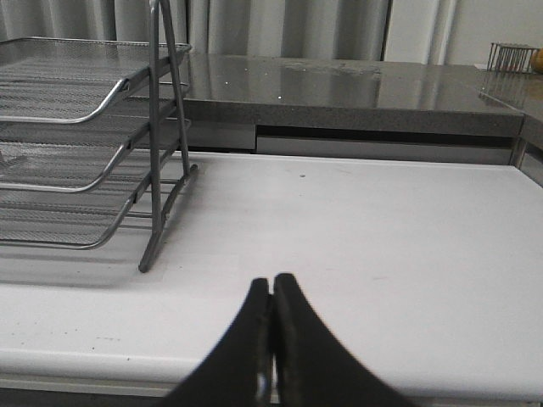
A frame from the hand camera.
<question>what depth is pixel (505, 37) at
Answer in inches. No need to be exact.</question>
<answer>48 in</answer>
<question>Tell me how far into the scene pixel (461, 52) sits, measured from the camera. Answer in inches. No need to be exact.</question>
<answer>48 in</answer>
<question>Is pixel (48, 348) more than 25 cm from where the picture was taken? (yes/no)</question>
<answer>yes</answer>
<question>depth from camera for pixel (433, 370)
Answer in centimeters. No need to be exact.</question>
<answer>34 cm</answer>
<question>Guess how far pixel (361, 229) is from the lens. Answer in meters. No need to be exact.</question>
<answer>0.53 m</answer>
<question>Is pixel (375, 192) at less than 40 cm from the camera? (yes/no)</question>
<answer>no</answer>
